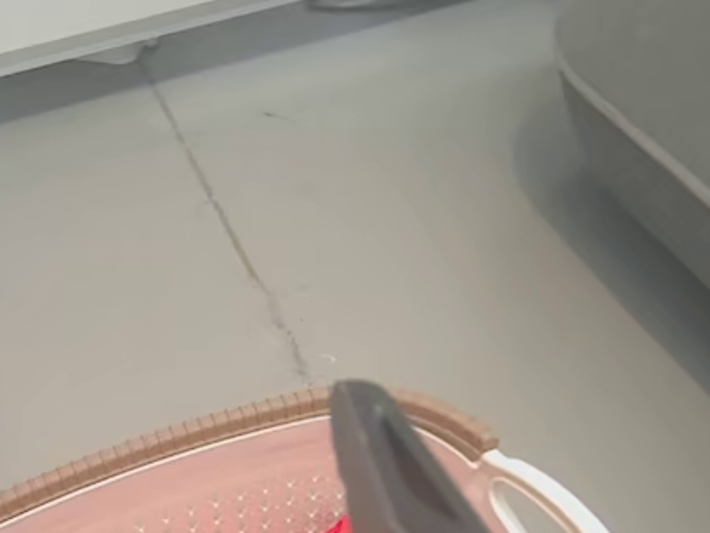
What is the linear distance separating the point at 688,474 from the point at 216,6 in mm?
517

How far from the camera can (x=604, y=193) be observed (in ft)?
2.392

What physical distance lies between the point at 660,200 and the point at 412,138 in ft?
0.776

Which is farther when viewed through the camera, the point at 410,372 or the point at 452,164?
the point at 452,164

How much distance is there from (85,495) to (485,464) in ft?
0.545

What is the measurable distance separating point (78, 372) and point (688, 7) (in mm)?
426

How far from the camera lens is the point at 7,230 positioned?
650 millimetres

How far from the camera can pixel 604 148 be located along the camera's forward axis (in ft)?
2.049

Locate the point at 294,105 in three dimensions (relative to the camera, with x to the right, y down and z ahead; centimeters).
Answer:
(-5.7, -14.5, 79.0)

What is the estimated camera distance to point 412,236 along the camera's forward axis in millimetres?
679

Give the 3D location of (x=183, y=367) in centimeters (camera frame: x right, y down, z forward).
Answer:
(-11.7, 6.9, 57.1)

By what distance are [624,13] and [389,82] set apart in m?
0.284

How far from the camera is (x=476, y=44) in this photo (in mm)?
873

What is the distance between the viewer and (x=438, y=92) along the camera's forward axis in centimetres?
81.3

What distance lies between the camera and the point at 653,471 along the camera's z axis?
1.808ft

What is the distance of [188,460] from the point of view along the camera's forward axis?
363 millimetres

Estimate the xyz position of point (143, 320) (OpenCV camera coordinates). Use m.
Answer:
(-0.151, 0.038, 0.597)

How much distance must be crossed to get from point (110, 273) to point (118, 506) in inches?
11.74

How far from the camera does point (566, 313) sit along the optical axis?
2.091 feet
